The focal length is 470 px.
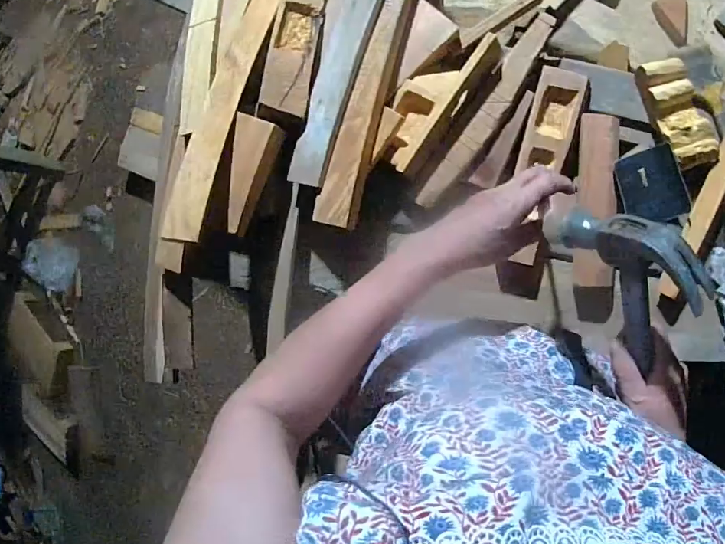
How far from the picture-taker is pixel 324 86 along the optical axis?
55.4 cm

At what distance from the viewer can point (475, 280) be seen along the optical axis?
0.59 m

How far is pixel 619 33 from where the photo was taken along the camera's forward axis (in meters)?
0.56

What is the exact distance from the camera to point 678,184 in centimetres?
50.6

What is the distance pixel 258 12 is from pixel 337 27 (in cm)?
14.6

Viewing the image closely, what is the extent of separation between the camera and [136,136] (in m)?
1.42

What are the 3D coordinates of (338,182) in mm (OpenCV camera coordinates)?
(-29, -101, 538)

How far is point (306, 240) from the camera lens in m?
0.65

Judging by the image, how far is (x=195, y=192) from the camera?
0.52 metres

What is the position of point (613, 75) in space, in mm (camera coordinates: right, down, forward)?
(328, -269, 532)

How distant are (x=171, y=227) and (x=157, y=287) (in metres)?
0.21

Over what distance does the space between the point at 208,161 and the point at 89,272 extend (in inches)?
52.12

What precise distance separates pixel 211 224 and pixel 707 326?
733mm

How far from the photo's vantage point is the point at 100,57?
5.149 feet

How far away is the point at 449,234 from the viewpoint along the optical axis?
383 mm

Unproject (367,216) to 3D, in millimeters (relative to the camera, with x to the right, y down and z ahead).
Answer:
(6, -71, 611)
